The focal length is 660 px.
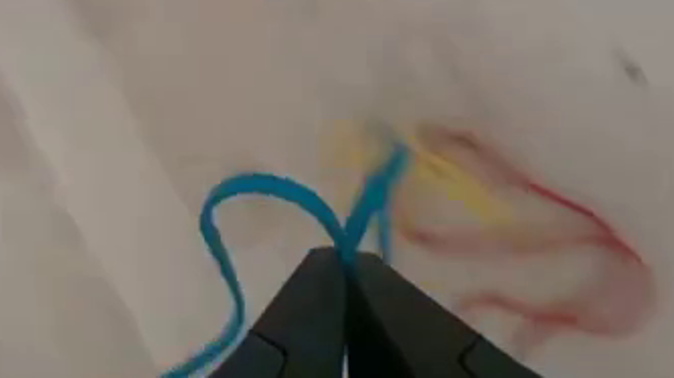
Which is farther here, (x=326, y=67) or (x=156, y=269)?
(x=156, y=269)

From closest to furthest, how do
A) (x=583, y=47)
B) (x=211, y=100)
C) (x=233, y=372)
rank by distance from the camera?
1. (x=233, y=372)
2. (x=583, y=47)
3. (x=211, y=100)

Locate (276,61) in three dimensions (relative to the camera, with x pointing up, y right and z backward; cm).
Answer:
(4.5, -2.2, -22.9)

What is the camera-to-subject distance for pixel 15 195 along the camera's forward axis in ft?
0.847

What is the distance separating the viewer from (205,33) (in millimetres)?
233

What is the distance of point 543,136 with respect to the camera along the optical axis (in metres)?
0.214

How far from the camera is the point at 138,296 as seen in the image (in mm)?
252

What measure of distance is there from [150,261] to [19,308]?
0.215ft

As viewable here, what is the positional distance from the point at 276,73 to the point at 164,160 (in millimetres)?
54

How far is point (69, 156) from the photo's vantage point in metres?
0.251

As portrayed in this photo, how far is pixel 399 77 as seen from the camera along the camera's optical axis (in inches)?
8.70

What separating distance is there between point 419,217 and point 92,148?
0.418ft

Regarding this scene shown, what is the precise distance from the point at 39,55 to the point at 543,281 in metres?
0.203

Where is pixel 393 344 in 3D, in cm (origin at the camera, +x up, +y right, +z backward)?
(-1.8, 0.6, -7.8)

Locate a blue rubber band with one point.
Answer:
(251, 182)

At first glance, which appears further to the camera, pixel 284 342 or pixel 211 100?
pixel 211 100

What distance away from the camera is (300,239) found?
236mm

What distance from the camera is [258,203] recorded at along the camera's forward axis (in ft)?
0.778
